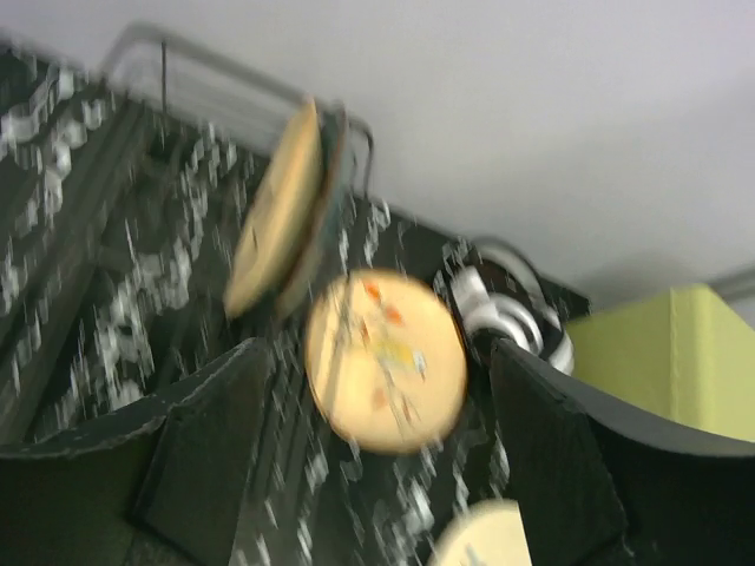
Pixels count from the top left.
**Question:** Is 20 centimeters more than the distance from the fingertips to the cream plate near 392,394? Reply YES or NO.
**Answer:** NO

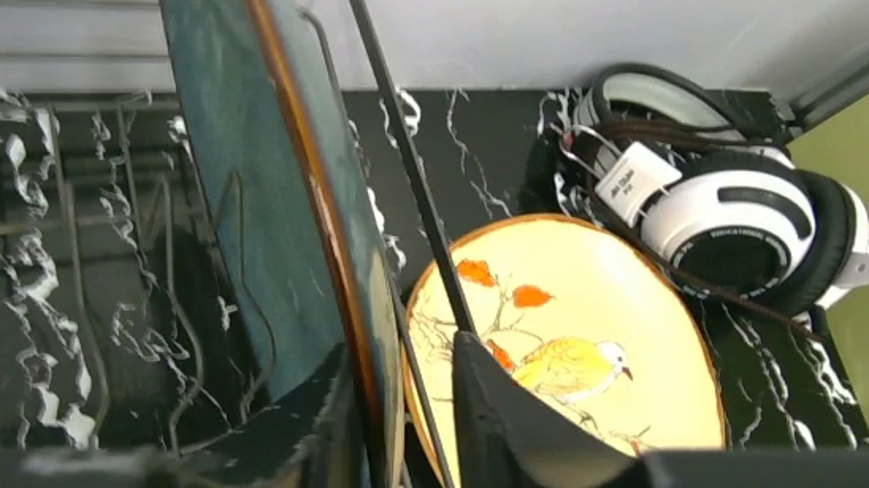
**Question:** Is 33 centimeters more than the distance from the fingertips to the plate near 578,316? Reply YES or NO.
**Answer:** YES

